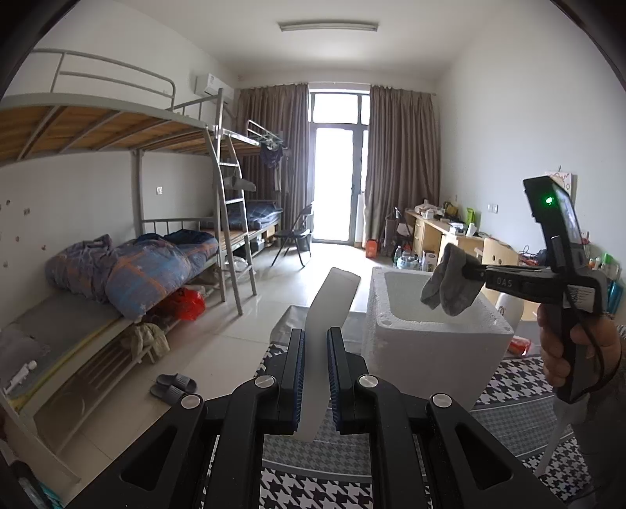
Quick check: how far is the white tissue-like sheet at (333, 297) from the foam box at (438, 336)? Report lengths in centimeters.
14.7 centimeters.

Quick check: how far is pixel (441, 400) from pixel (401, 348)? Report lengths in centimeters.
18.1 centimeters.

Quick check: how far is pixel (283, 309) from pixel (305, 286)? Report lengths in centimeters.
51.9 centimeters.

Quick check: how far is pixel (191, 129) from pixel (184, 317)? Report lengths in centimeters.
139.8 centimeters.

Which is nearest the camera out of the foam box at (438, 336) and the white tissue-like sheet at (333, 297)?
The white tissue-like sheet.

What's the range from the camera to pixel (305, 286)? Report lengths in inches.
97.6 inches.

